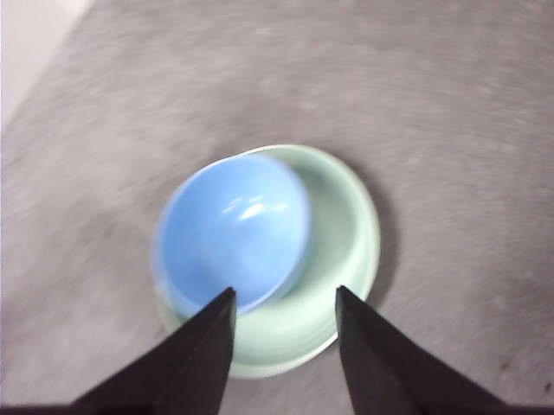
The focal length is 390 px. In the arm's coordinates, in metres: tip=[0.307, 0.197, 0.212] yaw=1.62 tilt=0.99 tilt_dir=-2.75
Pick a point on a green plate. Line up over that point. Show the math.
Green plate: at (286, 332)
Spot straight below the gripper: (405, 374)
Error right in the image ≈ -0.084 m
Error up in the image ≈ 0.033 m
Image right, in the arm's axes = (cos(yaw), sin(yaw)) = (cos(1.62), sin(1.62)) = (-0.049, 0.999)
Image up, in the arm's axes = (-sin(yaw), cos(yaw)) = (-0.999, -0.049)
Move = error right × image right + error up × image up = -0.084 × (-0.049, 0.999) + 0.033 × (-0.999, -0.049) = (-0.029, -0.086) m
Target = tip + move = (0.307, 0.197) + (-0.029, -0.086) = (0.278, 0.111) m
Length of the move = √((-0.029)² + (-0.086)²) = 0.091 m
Lined up to begin with (within 0.02 m)? 0.091 ≥ 0.02, so no
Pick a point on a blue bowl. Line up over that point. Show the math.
Blue bowl: at (234, 229)
Spot straight below the gripper: (405, 374)
Error right in the image ≈ -0.130 m
Error up in the image ≈ 0.127 m
Image right, in the arm's axes = (cos(yaw), sin(yaw)) = (cos(1.62), sin(1.62)) = (-0.049, 0.999)
Image up, in the arm's axes = (-sin(yaw), cos(yaw)) = (-0.999, -0.049)
Move = error right × image right + error up × image up = -0.130 × (-0.049, 0.999) + 0.127 × (-0.999, -0.049) = (-0.121, -0.136) m
Target = tip + move = (0.307, 0.197) + (-0.121, -0.136) = (0.186, 0.061) m
Length of the move = √((-0.121)² + (-0.136)²) = 0.182 m
Lined up to begin with (within 0.02 m)? 0.182 ≥ 0.02, so no
